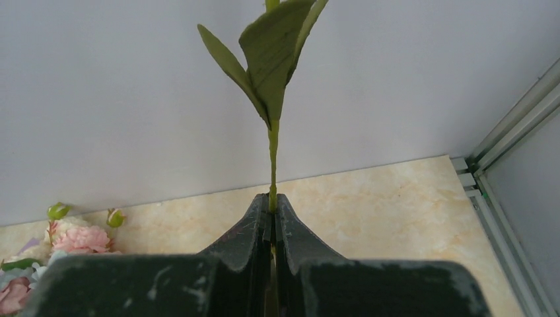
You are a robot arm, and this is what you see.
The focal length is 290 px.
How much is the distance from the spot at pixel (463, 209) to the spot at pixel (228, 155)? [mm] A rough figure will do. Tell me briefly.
Around 360 mm, point to point.
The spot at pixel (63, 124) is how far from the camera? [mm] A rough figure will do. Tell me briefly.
Estimated at 314 mm.
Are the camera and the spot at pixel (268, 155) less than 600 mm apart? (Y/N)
Y
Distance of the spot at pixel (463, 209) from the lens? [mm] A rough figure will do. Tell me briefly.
It's 427 mm away.
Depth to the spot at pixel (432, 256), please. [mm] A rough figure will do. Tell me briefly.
Estimated at 403 mm.
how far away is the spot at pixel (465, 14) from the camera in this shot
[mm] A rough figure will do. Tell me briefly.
About 251 mm from the camera.
